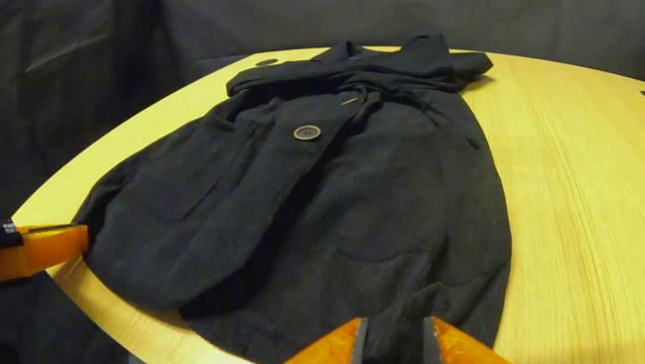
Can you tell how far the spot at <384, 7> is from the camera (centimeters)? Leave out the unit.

71.6

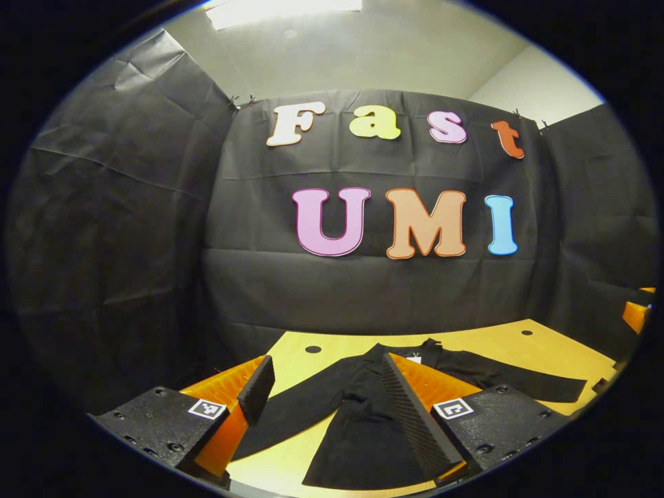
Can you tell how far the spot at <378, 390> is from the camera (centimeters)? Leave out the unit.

38.2

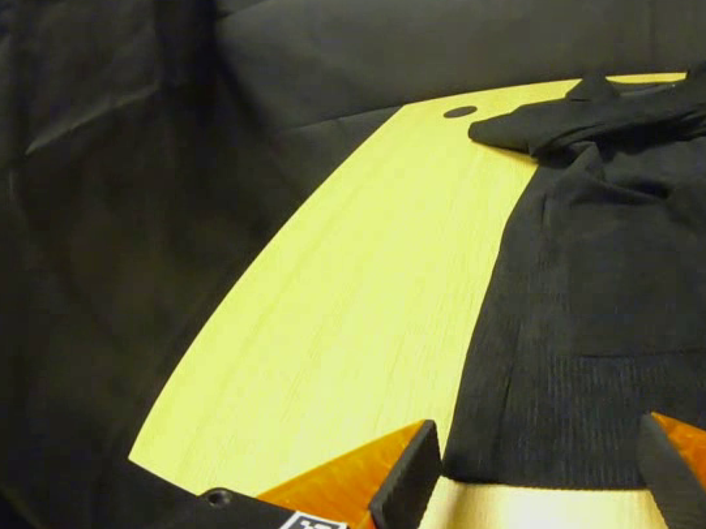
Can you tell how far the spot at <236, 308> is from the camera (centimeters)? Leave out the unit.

33.6

